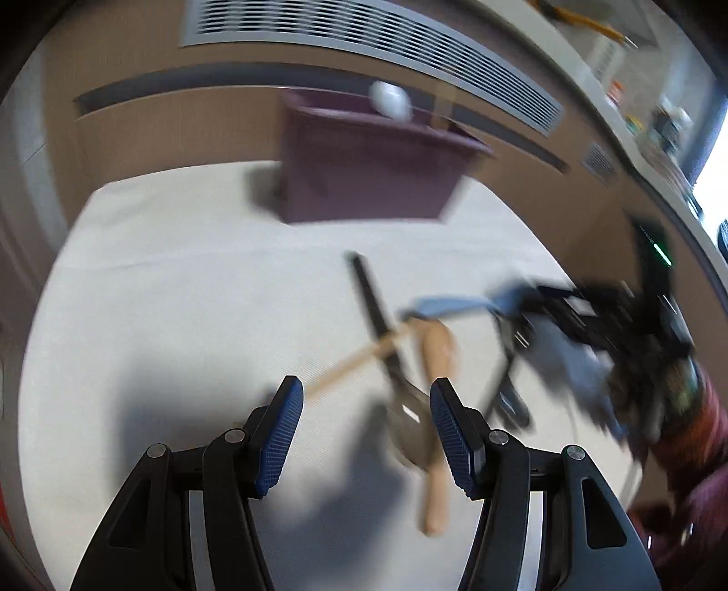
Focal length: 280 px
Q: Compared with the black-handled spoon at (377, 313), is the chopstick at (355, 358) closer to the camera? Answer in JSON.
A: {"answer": true}
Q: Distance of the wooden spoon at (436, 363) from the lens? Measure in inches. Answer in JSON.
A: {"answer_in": 7.0}
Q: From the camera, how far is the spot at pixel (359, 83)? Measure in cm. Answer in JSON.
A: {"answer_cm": 25.7}
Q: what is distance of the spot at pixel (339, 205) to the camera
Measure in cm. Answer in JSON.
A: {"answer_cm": 23.0}
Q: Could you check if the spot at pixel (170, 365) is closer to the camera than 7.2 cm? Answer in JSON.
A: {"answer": false}
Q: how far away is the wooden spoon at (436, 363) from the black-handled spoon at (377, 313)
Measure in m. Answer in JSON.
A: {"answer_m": 0.053}
